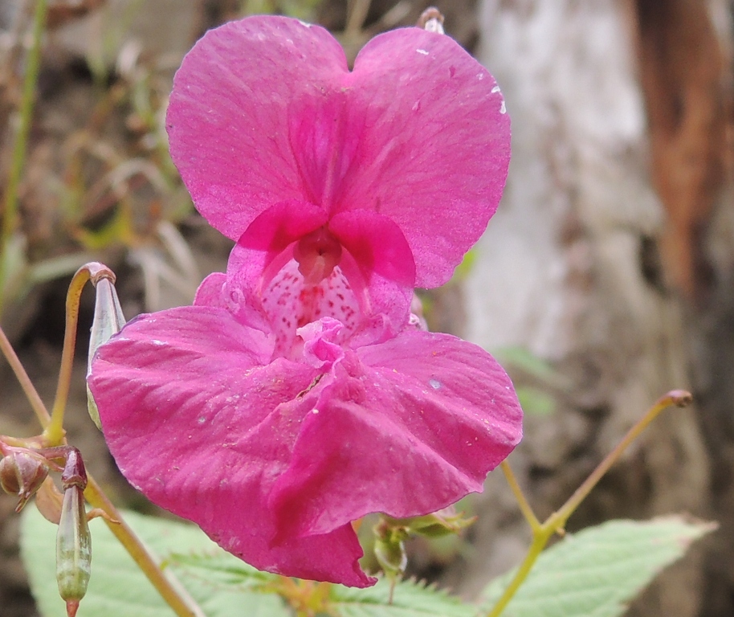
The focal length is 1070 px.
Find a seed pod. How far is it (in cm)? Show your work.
Position in the image: (72, 535)
Edge pixels: (72, 614), (74, 448)
Apparent size = sqrt((74 - 72)^2 + (614 - 448)^2) = 166 px
Physical size: about 1.1 cm
Depth = focal length * physical size / apparent size = 1070 * 1.1 / 166 = 7.1 cm
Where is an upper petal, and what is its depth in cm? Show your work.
Position in the image: (343, 132)
Edge pixels: (172, 98), (507, 165)
Apparent size = sqrt((507 - 172)^2 + (165 - 98)^2) = 342 px
Physical size: about 2.5 cm
Depth = focal length * physical size / apparent size = 1070 * 2.5 / 342 = 7.8 cm
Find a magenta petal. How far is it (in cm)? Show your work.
Position in the image: (214, 432)
Edge pixels: (132, 321), (347, 584)
Apparent size = sqrt((347 - 132)^2 + (584 - 321)^2) = 340 px
Physical size: about 2.2 cm
Depth = focal length * physical size / apparent size = 1070 * 2.2 / 340 = 6.9 cm
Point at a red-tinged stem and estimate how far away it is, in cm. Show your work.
Position in the image: (69, 345)
Edge pixels: (50, 445), (88, 263)
Apparent size = sqrt((88 - 50)^2 + (445 - 263)^2) = 186 px
Physical size: about 1.4 cm
Depth = focal length * physical size / apparent size = 1070 * 1.4 / 186 = 8.1 cm
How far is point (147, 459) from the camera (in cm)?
7.0
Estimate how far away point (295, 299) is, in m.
0.09
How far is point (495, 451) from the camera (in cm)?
7.3
